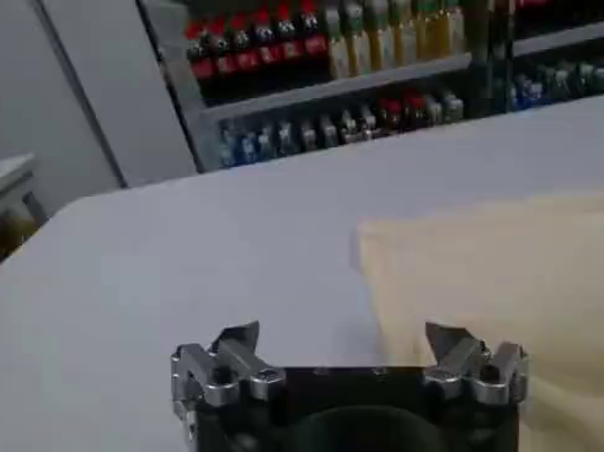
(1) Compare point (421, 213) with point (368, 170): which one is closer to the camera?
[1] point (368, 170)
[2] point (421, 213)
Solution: [2]
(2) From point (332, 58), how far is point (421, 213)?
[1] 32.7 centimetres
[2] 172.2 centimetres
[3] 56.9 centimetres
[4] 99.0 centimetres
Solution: [4]
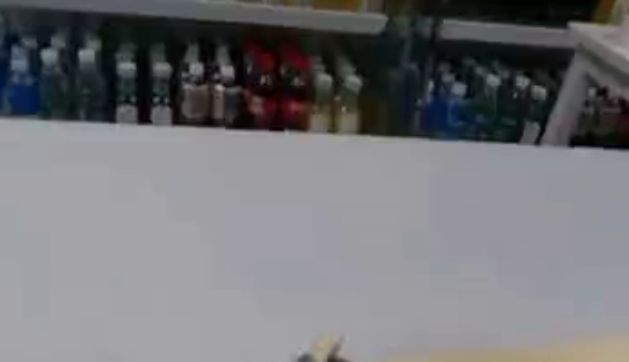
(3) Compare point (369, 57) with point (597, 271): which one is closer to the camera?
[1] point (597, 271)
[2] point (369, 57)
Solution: [1]
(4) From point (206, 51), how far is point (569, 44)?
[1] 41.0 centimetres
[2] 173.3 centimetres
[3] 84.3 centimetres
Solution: [3]
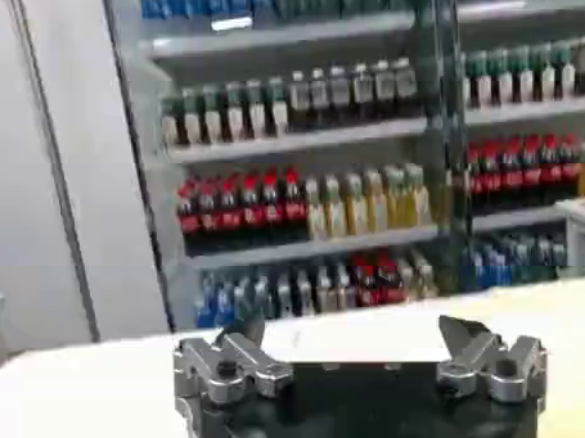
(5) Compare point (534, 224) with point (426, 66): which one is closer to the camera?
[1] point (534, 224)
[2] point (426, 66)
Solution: [2]
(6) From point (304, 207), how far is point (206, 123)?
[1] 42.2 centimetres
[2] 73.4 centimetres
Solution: [1]
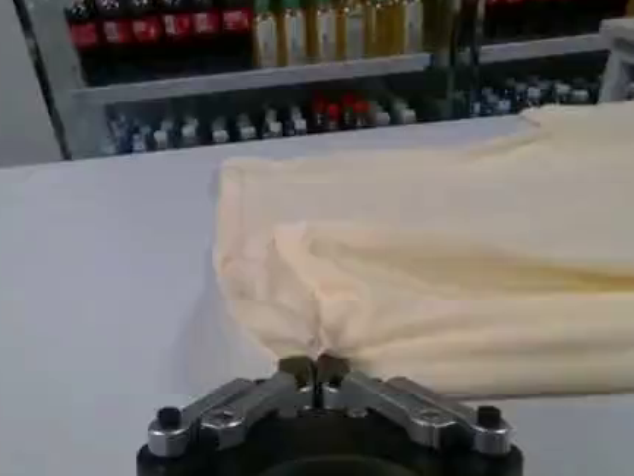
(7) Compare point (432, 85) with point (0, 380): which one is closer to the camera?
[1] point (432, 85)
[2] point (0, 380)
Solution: [2]
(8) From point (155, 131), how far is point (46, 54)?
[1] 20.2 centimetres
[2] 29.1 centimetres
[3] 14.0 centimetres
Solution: [2]
